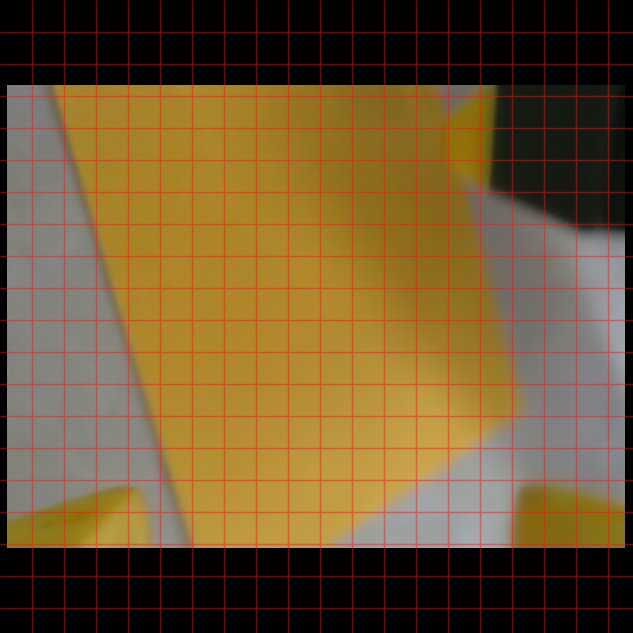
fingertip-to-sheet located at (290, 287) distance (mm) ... 137
